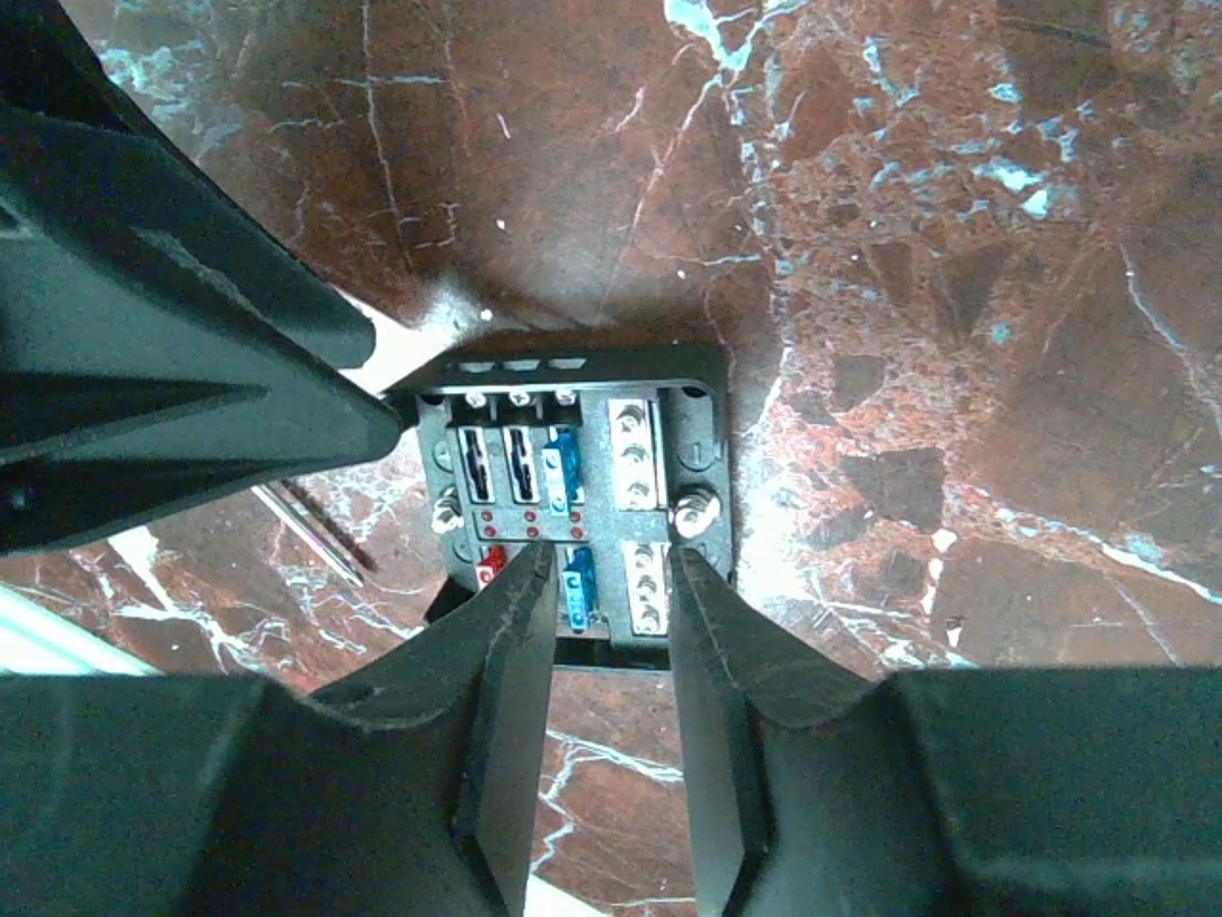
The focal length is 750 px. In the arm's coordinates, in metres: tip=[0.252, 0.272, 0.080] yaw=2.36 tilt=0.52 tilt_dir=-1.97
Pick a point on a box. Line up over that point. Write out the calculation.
Box: pixel (573, 459)
Spot straight below the gripper: (630, 471)
Offset right in the picture ≈ -0.014 m
Offset up in the picture ≈ 0.001 m
Picture right, in the arm's axes = (cos(yaw), sin(yaw)) = (cos(2.36), sin(2.36)) = (-0.710, 0.704)
Picture up, in the arm's axes = (-sin(yaw), cos(yaw)) = (-0.704, -0.710)
Move = offset right * picture right + offset up * picture up = -0.014 * (-0.710, 0.704) + 0.001 * (-0.704, -0.710) = (0.009, -0.011) m
New position = tip + move = (0.252, 0.272) + (0.009, -0.011) = (0.261, 0.261) m
Length of the move = sqrt(0.009^2 + (-0.011)^2) = 0.014 m
Lined up before the move (within 0.02 m)? 0.014 < 0.02, so yes
